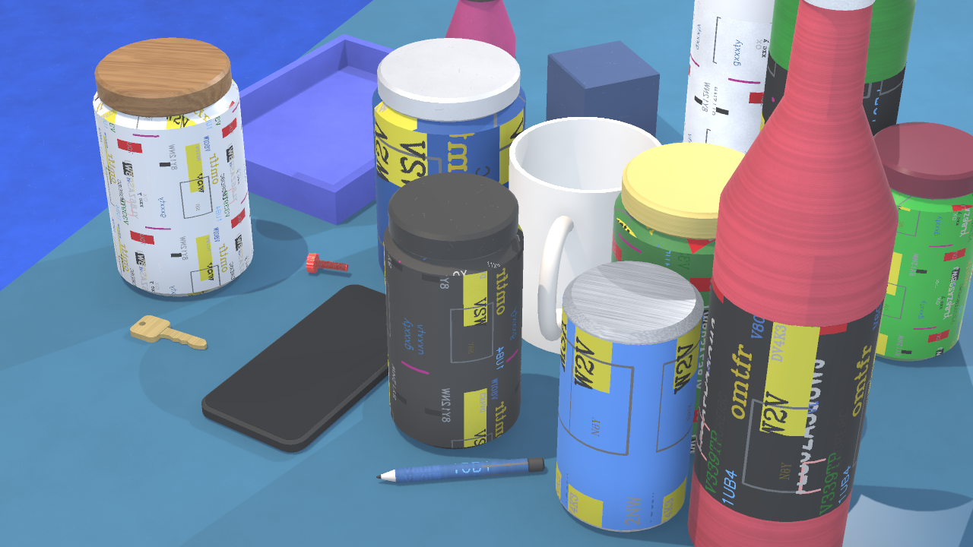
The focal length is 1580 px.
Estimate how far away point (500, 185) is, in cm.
79.7
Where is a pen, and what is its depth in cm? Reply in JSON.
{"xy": [464, 470], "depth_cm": 80.8}
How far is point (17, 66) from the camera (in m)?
2.681
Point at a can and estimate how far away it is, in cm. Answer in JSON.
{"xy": [627, 394], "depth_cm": 72.7}
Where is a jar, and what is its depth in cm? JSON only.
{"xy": [454, 309], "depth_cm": 77.5}
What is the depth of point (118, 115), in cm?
88.7
